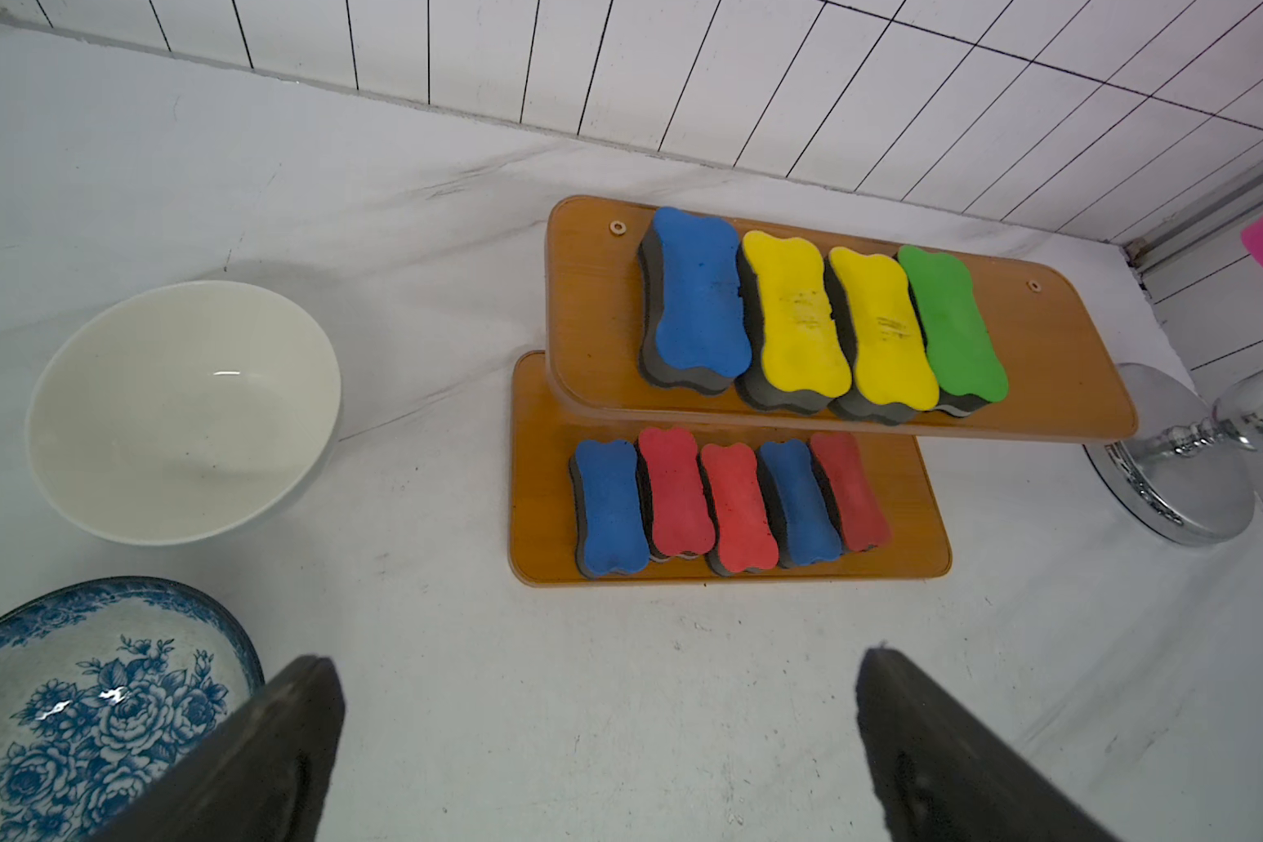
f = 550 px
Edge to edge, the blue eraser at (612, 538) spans 3 cm.
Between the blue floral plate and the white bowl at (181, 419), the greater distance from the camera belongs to the white bowl.
